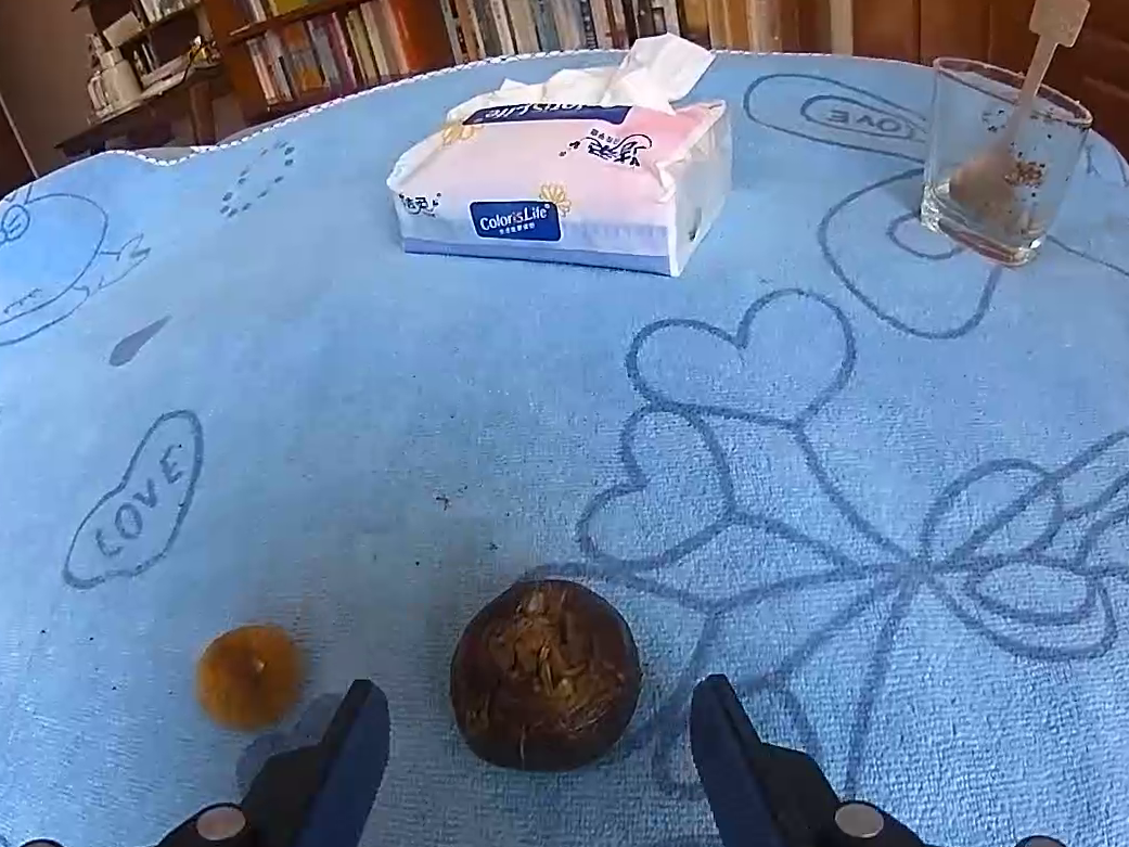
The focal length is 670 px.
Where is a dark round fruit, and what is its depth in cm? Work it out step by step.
Position in the image: (542, 674)
Opposite edges: (450, 675), (640, 675)
Size in the image = 640 - 450 = 190 px
Real size ≈ 3.9 cm
Distance = focal length * real size / size in the image = 670 * 3.9 / 190 = 13.8 cm
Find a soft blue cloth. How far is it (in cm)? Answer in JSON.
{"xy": [1054, 546], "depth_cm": 14.0}
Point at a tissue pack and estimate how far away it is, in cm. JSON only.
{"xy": [585, 183], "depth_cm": 21.7}
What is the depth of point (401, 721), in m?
0.150
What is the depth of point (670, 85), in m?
0.228
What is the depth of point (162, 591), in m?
0.188
